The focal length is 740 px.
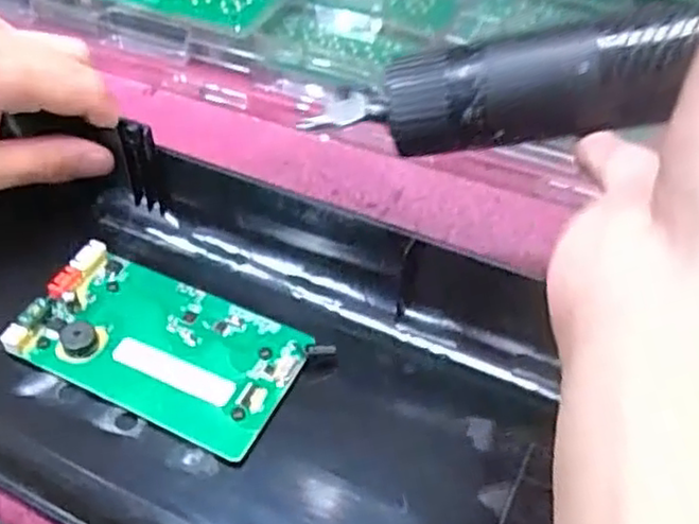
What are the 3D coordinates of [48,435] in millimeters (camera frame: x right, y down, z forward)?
(-110, 63, 253)

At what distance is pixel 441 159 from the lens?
14.03 inches

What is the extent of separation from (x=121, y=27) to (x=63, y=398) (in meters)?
0.232

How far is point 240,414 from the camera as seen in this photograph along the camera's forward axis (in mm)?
257

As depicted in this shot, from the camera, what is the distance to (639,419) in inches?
4.53

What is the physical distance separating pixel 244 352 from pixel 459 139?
0.109 metres

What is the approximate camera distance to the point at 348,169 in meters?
0.366

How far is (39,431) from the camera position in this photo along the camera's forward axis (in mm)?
254

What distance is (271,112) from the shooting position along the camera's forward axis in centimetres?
39.3

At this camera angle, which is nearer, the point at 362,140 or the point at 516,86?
the point at 516,86

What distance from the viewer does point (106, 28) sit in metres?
0.407

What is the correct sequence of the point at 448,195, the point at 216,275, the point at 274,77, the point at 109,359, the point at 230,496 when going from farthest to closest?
the point at 274,77 → the point at 448,195 → the point at 216,275 → the point at 109,359 → the point at 230,496

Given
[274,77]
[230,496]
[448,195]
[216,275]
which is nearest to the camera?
[230,496]

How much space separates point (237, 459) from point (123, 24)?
269 mm

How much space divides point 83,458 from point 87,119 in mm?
140

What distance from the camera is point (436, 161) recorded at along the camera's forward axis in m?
0.358

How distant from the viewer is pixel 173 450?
24.8 cm

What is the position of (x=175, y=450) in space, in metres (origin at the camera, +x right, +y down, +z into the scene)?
(-0.061, 0.066, 0.248)

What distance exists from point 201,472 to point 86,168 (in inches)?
5.72

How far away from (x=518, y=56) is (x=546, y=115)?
23 mm

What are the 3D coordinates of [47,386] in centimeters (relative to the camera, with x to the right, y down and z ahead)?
(-11.3, 4.6, 26.2)

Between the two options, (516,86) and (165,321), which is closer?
(516,86)
